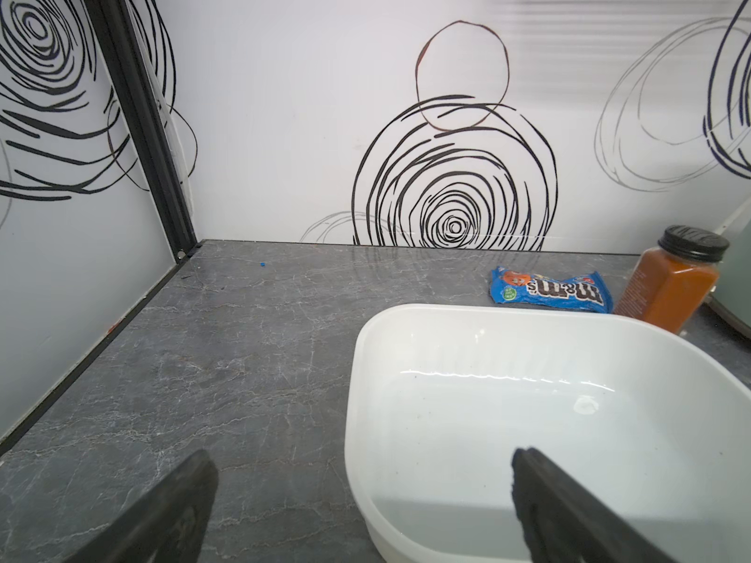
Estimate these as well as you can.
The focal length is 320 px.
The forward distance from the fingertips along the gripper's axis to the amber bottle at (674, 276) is 0.184 m.
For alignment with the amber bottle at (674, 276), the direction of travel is right.
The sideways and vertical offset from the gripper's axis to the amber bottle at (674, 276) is 0.271 m right and 0.029 m down.
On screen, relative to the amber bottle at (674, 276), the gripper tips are lower.
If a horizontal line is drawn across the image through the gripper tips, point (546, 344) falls above it.
